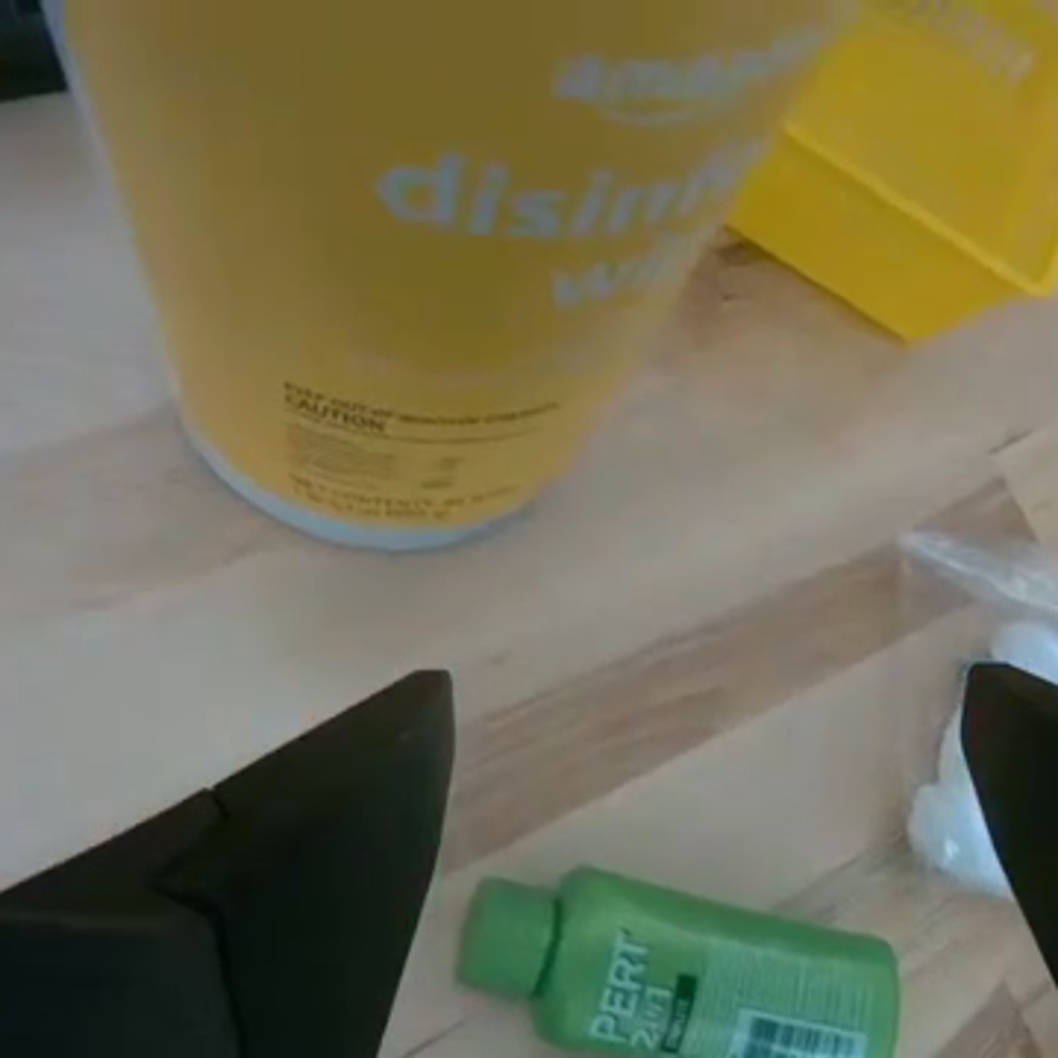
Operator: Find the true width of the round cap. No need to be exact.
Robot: 2 centimetres.
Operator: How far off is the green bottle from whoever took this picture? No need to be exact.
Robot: 20 centimetres.
